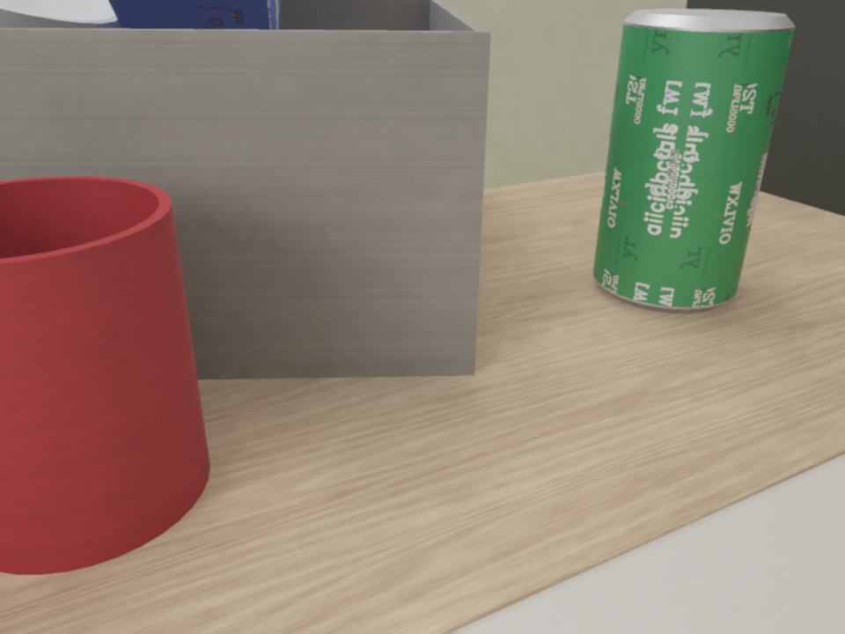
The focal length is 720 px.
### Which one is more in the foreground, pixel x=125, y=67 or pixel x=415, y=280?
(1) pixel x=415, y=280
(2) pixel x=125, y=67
2

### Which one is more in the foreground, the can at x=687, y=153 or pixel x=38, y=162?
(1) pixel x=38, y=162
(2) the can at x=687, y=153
1

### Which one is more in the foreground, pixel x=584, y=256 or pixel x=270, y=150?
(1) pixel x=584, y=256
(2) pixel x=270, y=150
2

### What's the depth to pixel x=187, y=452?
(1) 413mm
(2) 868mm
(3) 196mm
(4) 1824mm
3

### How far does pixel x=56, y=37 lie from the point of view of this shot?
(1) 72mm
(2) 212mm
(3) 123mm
2

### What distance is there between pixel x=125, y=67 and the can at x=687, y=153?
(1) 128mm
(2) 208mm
2

